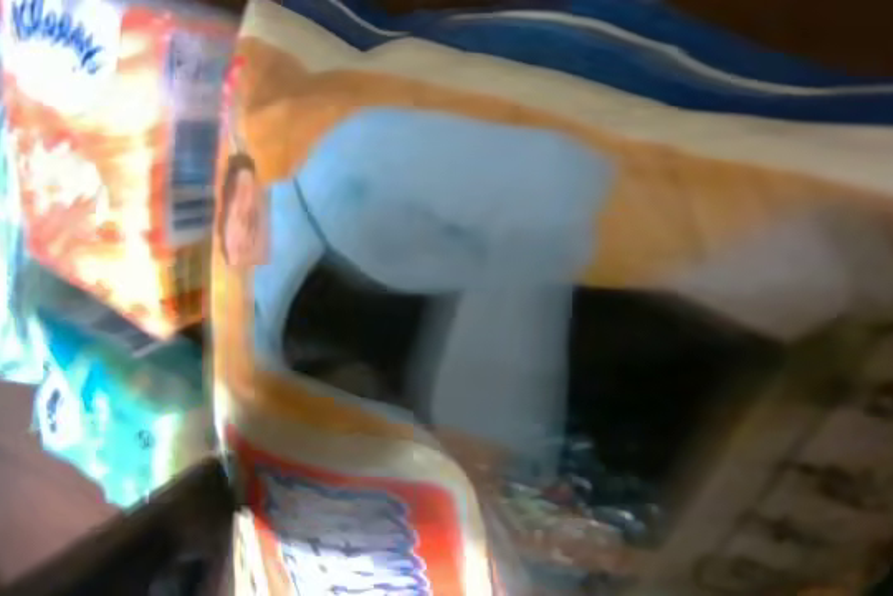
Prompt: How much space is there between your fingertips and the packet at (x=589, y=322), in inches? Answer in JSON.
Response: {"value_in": 1.9}

